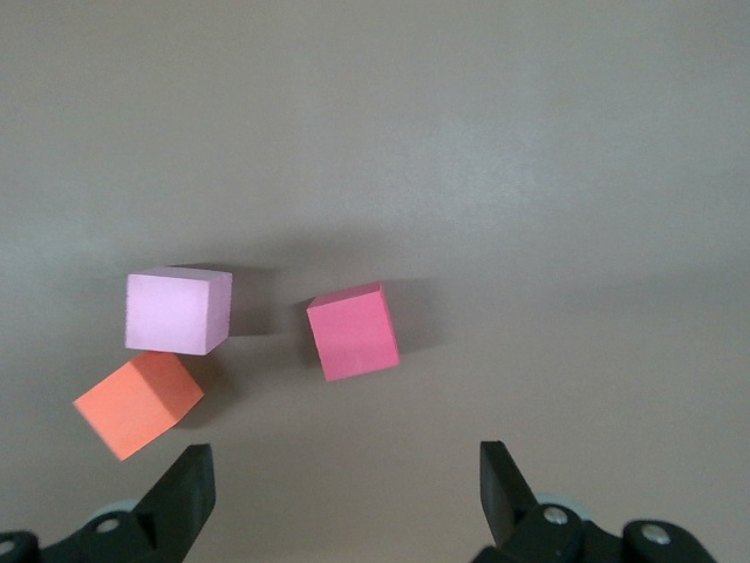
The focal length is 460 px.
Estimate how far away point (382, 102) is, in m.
0.38
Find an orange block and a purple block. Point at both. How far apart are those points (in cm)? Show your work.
Orange block: at (152, 392), depth ≈ 35.6 cm
Purple block: at (178, 305), depth ≈ 34.6 cm
Gap across the image ≈ 7.4 cm
Depth gap = 35.6 - 34.6 = 1.0 cm
Straight-line distance = sqrt(gap across the image^2 + depth gap^2) = sqrt(7.4^2 + 1.0^2) = 7.5 cm
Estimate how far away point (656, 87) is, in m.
0.38
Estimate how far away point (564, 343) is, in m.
0.41
